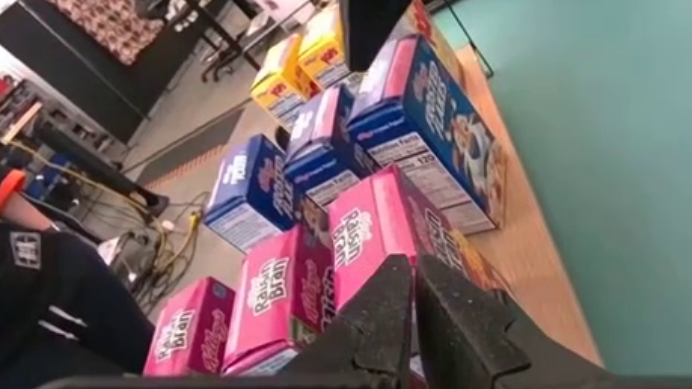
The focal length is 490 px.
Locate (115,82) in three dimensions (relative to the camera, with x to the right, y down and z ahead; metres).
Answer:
(-2.435, -1.189, 5.239)

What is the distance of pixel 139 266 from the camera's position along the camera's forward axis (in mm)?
3244

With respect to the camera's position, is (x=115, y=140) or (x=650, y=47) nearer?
(x=650, y=47)

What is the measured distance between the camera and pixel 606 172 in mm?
346

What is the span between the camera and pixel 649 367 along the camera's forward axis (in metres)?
0.256

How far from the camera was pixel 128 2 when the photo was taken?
206.58 inches

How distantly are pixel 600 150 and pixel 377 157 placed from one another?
0.612 feet

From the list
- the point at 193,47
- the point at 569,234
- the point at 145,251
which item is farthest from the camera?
the point at 193,47

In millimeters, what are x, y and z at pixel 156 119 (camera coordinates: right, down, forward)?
(-2110, -832, 5511)

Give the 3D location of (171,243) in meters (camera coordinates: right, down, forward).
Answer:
(-1.123, 0.315, 3.193)

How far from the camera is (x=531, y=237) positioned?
0.304 metres

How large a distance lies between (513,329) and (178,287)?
288.5 cm

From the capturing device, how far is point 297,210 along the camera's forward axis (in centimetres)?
36.3

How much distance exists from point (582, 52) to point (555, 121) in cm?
8.6

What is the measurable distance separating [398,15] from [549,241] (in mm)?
162

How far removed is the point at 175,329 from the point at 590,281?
0.251 m

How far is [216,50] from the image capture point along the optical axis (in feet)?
17.188

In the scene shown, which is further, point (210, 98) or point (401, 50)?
point (210, 98)

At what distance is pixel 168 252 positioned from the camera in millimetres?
3143

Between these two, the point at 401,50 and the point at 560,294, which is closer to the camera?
the point at 560,294

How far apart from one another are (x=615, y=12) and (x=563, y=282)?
311mm

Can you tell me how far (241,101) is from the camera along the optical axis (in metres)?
4.004

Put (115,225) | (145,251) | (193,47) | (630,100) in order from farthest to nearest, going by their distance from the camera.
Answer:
1. (193,47)
2. (115,225)
3. (145,251)
4. (630,100)
